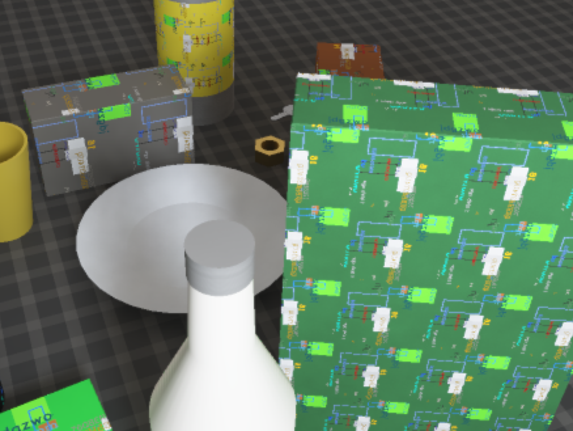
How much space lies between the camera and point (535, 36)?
111.9 cm

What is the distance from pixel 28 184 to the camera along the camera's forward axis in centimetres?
73.7

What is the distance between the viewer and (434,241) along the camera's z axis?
0.456 m

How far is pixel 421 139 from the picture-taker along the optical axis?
0.409 meters

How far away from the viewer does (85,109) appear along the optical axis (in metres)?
0.765

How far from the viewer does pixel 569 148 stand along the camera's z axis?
1.332 feet

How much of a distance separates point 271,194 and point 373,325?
0.311 meters

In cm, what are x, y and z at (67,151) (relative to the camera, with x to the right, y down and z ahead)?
(-22.0, -6.5, 78.2)

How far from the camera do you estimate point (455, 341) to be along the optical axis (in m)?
0.513

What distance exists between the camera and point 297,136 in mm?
414

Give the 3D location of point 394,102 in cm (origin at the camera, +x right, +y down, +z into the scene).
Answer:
(6.0, -6.3, 42.8)

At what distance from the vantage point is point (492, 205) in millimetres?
435

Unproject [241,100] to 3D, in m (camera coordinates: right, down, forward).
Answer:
(-0.056, -0.143, 0.960)
